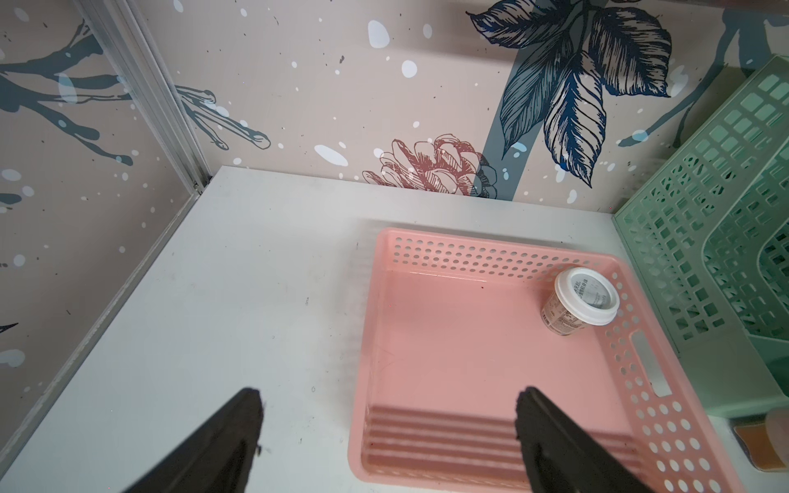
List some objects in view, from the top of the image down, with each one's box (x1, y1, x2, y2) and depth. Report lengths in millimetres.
1. pink plastic basket: [348, 229, 745, 493], 383 mm
2. paper cup with white lid: [541, 267, 620, 336], 350 mm

